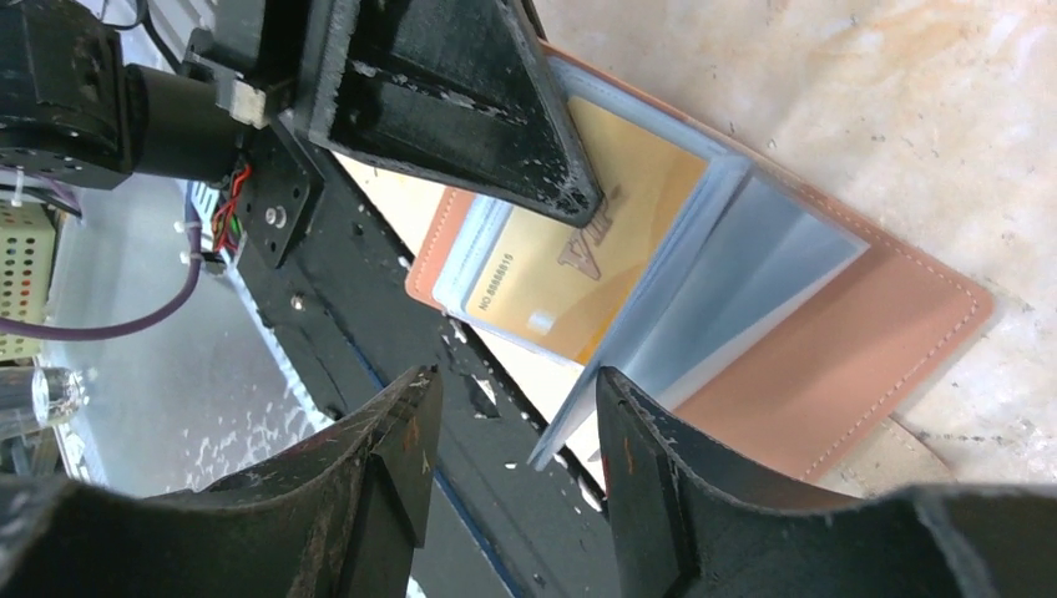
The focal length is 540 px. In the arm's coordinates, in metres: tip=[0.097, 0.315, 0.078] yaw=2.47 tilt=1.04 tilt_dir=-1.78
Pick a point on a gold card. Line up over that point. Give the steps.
Gold card: pixel (562, 273)
Where the gripper would land: (624, 359)
Gap right in the picture ≈ -0.006 m
Gap up in the picture ≈ 0.031 m
Picture right, in the arm's axes = (cos(yaw), sin(yaw)) = (cos(2.47), sin(2.47)) = (-0.783, 0.622)
Picture up, in the arm's axes = (-sin(yaw), cos(yaw)) = (-0.622, -0.783)
Move = gap right * picture right + gap up * picture up = -0.006 * (-0.783, 0.622) + 0.031 * (-0.622, -0.783) = (-0.015, -0.028) m
Goal = tip + move = (0.097, 0.315) + (-0.015, -0.028) = (0.082, 0.287) m
Length of the move = sqrt((-0.015)^2 + (-0.028)^2) = 0.032 m
Lined up before the move (within 0.02 m)? 0.032 >= 0.02, so no
